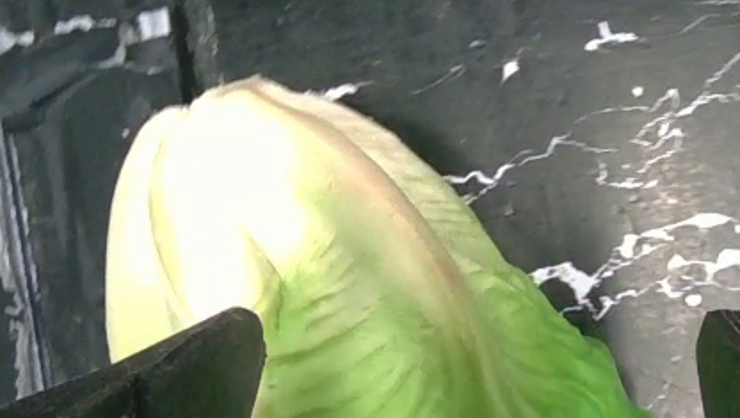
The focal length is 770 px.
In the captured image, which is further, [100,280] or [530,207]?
[100,280]

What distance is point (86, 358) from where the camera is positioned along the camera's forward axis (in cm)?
28.7

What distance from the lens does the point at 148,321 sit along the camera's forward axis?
0.203m

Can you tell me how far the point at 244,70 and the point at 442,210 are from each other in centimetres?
10.9

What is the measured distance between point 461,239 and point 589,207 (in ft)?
0.254

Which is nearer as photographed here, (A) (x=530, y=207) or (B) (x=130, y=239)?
(B) (x=130, y=239)

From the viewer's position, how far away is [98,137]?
0.940 ft

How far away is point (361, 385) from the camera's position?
0.537 ft

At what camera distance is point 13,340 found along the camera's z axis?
0.291 meters

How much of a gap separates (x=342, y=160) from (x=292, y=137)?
13 mm

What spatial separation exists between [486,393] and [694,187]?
12.4cm

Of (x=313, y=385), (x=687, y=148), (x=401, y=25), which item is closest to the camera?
(x=313, y=385)

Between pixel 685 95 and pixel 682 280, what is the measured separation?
0.062 meters

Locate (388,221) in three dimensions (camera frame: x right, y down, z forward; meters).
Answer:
(0.005, 0.003, 0.176)

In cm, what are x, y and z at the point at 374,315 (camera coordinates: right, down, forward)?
(0.2, 2.3, 16.8)

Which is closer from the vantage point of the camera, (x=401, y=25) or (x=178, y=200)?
(x=178, y=200)

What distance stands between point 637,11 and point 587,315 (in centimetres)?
10.3

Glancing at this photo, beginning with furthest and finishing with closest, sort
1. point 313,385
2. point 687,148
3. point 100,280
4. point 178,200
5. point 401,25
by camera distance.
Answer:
point 100,280 > point 401,25 > point 687,148 > point 178,200 > point 313,385

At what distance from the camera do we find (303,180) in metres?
0.183

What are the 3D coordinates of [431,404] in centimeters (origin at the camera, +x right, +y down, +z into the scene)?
(1.3, 4.1, 16.0)

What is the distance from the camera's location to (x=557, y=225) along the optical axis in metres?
0.251

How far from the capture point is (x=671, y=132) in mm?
243

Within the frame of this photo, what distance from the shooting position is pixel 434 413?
0.160 meters
